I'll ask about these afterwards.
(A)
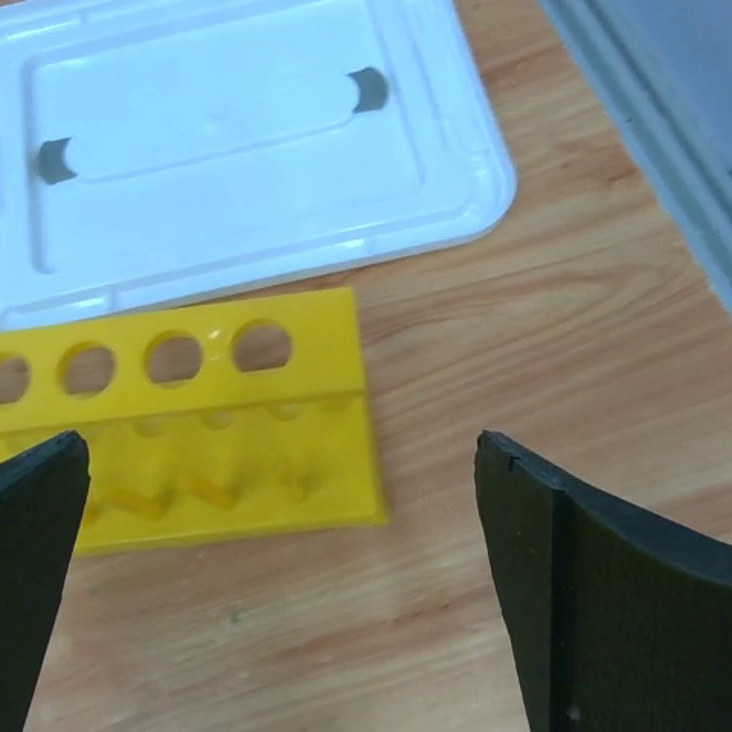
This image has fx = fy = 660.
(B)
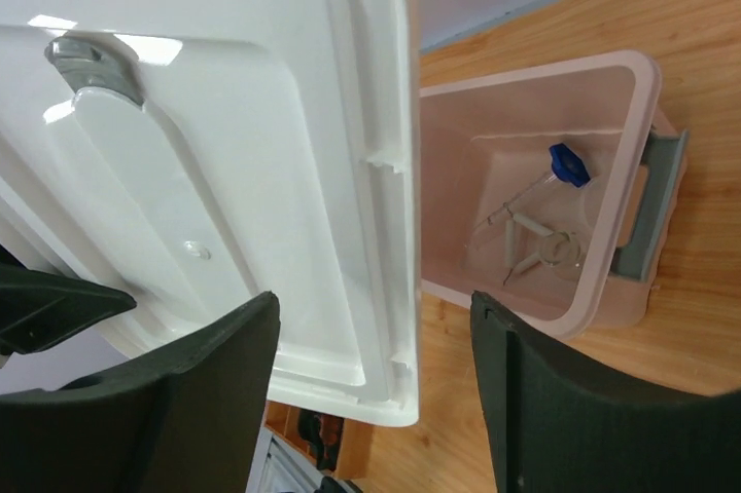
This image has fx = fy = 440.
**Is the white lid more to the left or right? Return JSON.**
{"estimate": "left"}

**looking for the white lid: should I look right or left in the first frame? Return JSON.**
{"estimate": "left"}

